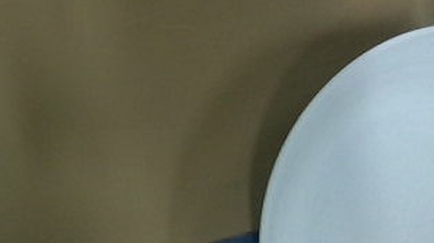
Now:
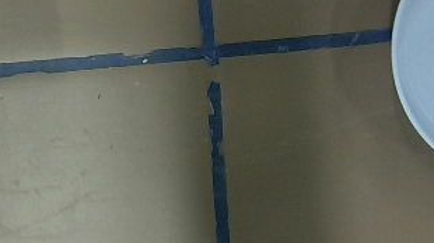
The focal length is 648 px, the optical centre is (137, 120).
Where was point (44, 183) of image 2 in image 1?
out of view
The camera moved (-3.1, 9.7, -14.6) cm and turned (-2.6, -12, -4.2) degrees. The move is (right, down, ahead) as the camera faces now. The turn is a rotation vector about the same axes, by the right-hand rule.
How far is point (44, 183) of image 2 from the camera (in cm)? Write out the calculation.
In image 1: out of view, so can't triangulate
Depth by eye ≈ 49.2 cm
